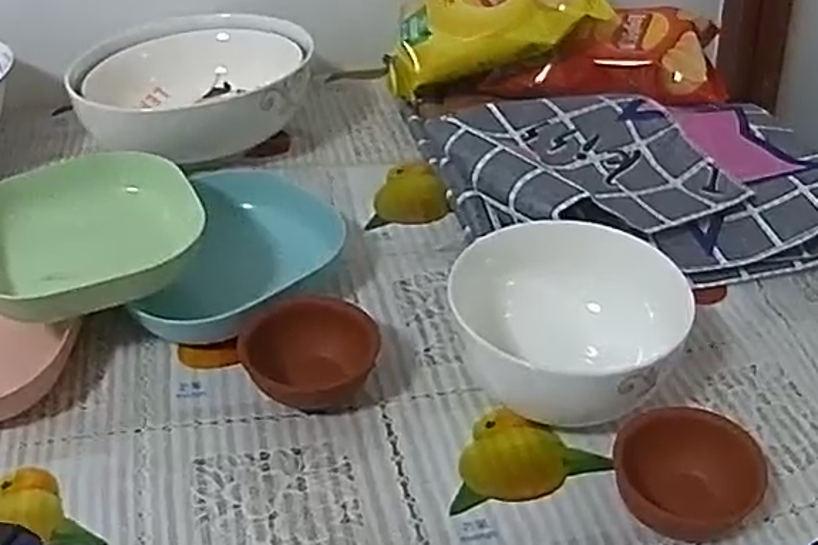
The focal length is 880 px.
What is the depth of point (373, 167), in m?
0.62
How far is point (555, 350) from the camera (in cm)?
45.7
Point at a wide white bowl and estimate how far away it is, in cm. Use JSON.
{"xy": [576, 319], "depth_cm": 46.3}
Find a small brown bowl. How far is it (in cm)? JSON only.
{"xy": [687, 473], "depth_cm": 39.2}
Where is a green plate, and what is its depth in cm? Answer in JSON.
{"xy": [54, 242], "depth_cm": 49.7}
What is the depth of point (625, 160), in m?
0.58
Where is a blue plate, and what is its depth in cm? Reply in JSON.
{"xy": [268, 235], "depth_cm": 54.6}
